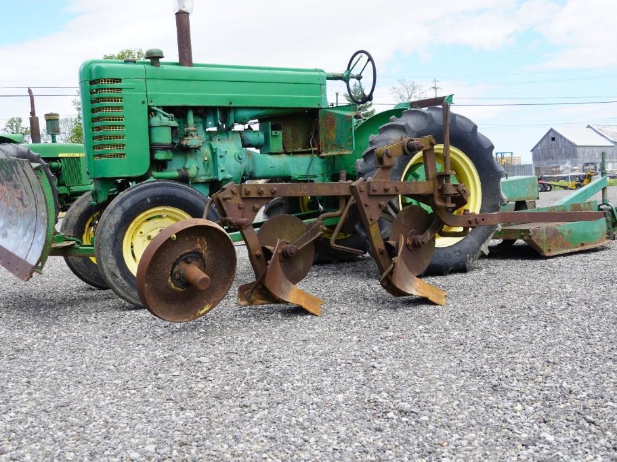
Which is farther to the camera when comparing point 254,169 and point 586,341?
point 254,169

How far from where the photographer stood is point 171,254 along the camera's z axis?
3746mm

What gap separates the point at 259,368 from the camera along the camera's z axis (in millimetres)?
3286

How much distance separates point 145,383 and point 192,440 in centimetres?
71

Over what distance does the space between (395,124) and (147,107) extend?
2088 millimetres

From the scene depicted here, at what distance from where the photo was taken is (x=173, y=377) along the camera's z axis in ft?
10.6

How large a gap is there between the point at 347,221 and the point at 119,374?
2.37 metres

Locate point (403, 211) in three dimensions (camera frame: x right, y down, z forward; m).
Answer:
(0.69, -0.14, 4.85)

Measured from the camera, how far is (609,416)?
8.72 feet

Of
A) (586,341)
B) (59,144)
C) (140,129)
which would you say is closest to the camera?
(586,341)

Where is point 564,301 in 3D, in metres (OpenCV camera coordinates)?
(1.71, 0.47, 4.47)

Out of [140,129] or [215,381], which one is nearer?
[215,381]

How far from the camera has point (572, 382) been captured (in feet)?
9.79

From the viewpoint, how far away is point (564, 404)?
9.10ft

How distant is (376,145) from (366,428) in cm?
332

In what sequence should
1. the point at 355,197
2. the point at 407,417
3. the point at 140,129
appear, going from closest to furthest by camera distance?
the point at 407,417, the point at 355,197, the point at 140,129

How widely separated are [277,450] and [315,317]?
1870 mm

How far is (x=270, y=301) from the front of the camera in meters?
4.33

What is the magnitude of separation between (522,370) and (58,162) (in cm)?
953

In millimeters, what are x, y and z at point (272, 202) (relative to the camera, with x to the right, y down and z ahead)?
(-394, -312, 7311)

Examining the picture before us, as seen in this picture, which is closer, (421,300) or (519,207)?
(421,300)

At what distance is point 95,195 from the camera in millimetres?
5575

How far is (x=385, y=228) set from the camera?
18.4ft
